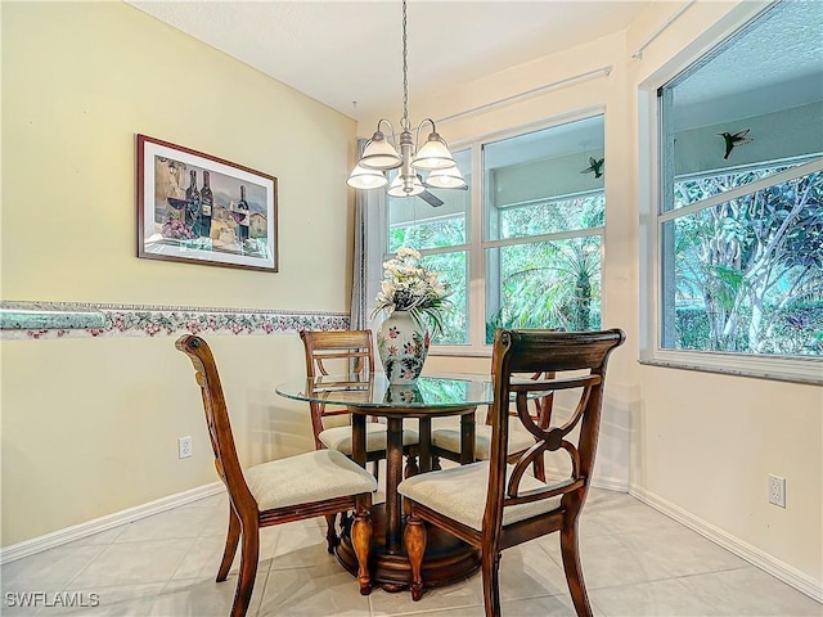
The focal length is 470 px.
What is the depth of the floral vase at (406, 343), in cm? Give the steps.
Opposite edges: (403, 310), (403, 384)
Real size ≈ 32.2 cm
Apparent size = 384 - 310 = 74 px
Depth = focal length * real size / apparent size = 470 * 32.2 / 74 = 204.5 cm
